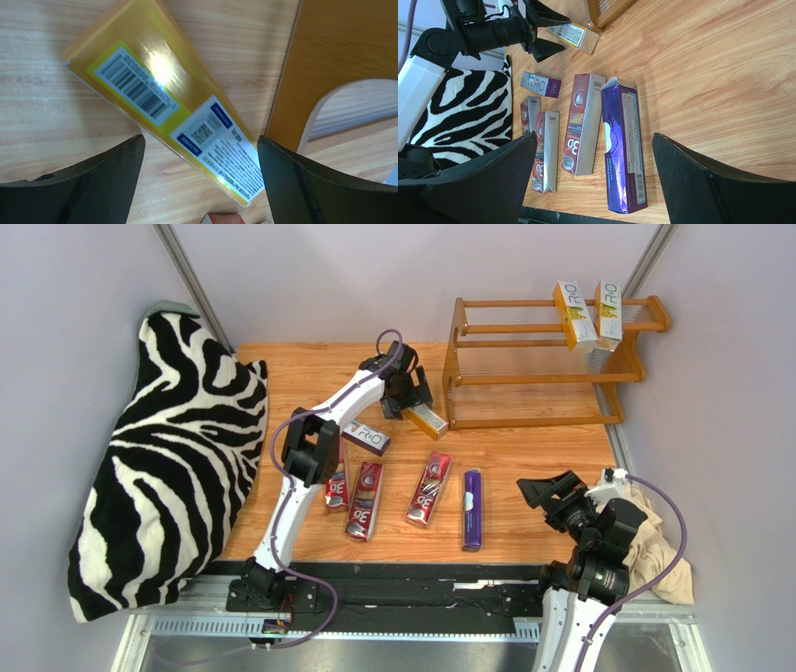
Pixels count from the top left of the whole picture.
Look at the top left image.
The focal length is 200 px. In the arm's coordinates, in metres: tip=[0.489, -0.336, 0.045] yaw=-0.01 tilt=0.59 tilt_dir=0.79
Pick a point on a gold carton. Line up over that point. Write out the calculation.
Gold carton: pixel (159, 88)
Where the gripper would land: (200, 139)
Error right in the picture ≈ -0.031 m
Error up in the picture ≈ 0.050 m
Picture right, in the arm's axes = (cos(yaw), sin(yaw)) = (cos(-0.01), sin(-0.01)) = (1.000, -0.010)
Picture up, in the arm's axes = (-sin(yaw), cos(yaw)) = (0.010, 1.000)
Move = error right · picture right + error up · picture up = -0.031 · (1.000, -0.010) + 0.050 · (0.010, 1.000) = (-0.030, 0.050) m
New position = tip + move = (0.489, -0.336) + (-0.030, 0.050) = (0.459, -0.286) m
Distance to move = √((-0.030)² + 0.050²) = 0.058 m
Lined up to begin with (within 0.02 m)? 0.058 ≥ 0.02, so no
